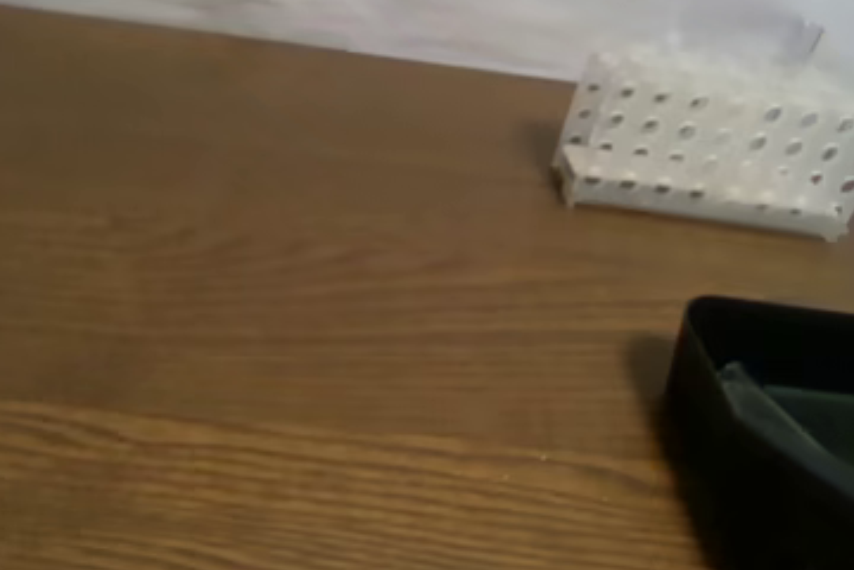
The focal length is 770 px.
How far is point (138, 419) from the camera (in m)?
0.304
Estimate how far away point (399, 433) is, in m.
0.315
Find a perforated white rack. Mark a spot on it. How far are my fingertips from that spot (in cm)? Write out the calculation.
Where the fingertips would meet: at (332, 462), depth ≈ 9.6 cm
Perforated white rack: at (703, 138), depth ≈ 46.4 cm
Ahead = object depth − fingertip depth = 46.4 − 9.6 = 36.8 cm
Right of the fingertips ≈ 22.6 cm
Down from the fingertips ≈ -5.9 cm
Straight-line distance = √(ahead² + right² + down²) = √(36.8² + 22.6² + (-5.9)²) = 43.6 cm
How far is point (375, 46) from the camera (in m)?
0.633
